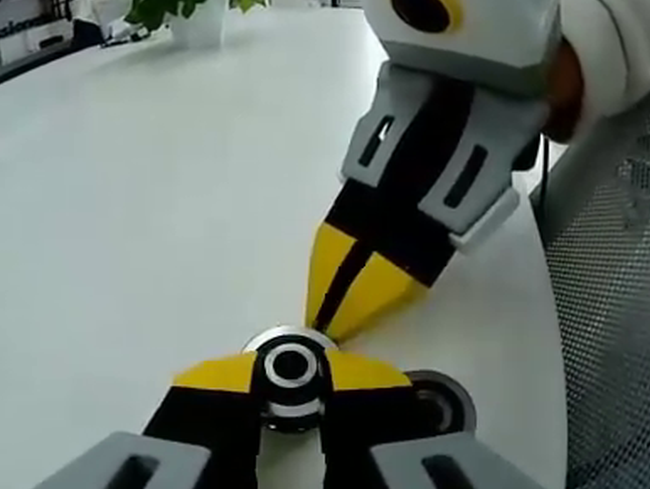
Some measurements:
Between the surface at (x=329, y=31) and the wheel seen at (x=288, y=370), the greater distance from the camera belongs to the surface at (x=329, y=31).
